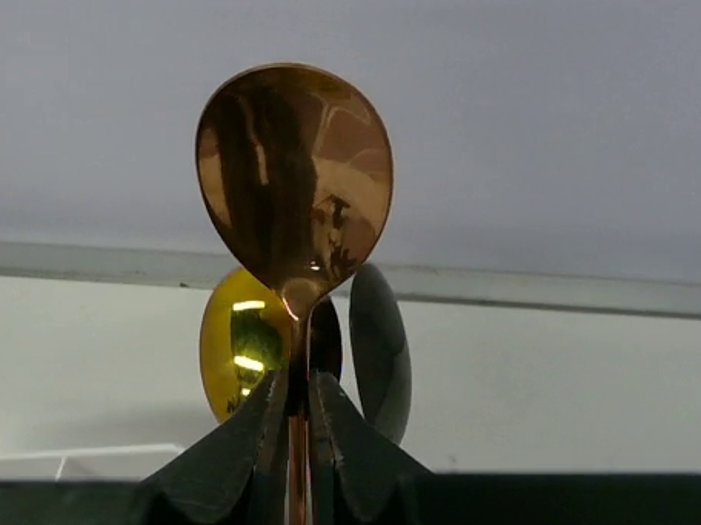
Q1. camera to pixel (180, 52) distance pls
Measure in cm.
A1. Depth: 27.4 centimetres.

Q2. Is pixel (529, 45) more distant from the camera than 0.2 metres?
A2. yes

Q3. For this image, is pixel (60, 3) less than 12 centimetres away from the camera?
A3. no

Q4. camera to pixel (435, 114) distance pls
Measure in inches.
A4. The camera is 11.6 inches from pixel (435, 114).

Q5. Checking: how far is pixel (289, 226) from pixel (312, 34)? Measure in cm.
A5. ~16.1 centimetres

